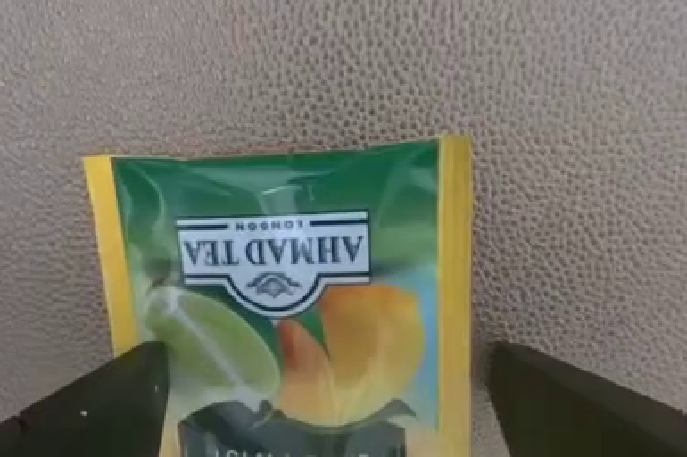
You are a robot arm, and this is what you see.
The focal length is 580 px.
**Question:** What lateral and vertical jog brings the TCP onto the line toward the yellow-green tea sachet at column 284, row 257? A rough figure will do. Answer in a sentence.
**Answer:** Getting the TCP in line with the yellow-green tea sachet takes 0 inches to the left and 1 inch up.

